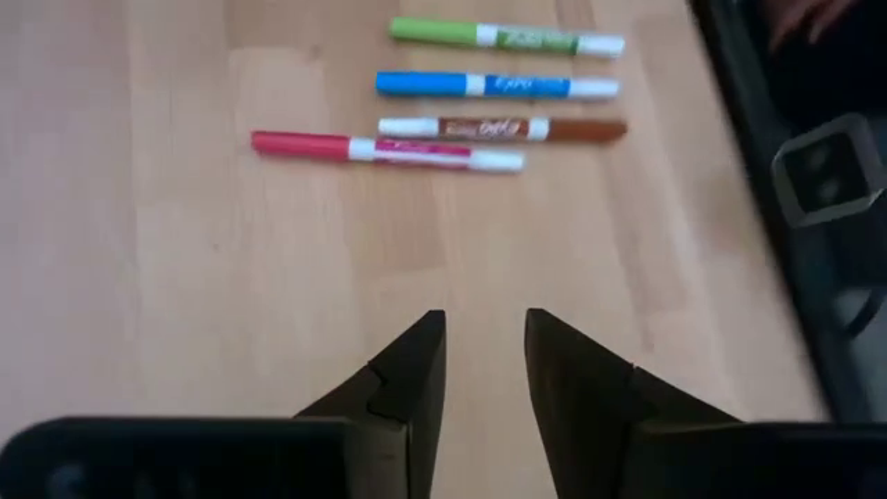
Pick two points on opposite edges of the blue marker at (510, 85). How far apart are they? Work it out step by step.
Physical size ≈ 13.6 cm
Endpoints: (376, 83), (618, 87)
Size in the image = √((618 - 376)² + (87 - 83)²) = 242 px
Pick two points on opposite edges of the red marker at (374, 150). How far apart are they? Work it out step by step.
Physical size ≈ 13.7 cm
Endpoints: (253, 141), (523, 162)
Size in the image = √((523 - 253)² + (162 - 141)²) = 271 px
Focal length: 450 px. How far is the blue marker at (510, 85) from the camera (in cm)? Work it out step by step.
Distance from the camera = focal length × physical size / size in the image = 450 × 13.6 / 242 = 25.3 cm
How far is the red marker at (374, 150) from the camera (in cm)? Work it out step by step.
Distance from the camera = focal length × physical size / size in the image = 450 × 13.7 / 271 = 22.7 cm
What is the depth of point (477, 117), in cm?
24.7
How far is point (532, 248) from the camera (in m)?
0.235
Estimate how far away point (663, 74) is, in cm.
27.1
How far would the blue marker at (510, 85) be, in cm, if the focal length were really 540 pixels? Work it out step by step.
Distance from the camera = focal length × physical size / size in the image = 540 × 13.6 / 242 = 30.3 cm
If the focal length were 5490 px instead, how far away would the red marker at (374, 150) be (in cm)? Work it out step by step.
Distance from the camera = focal length × physical size / size in the image = 5490 × 13.7 / 271 = 277.5 cm
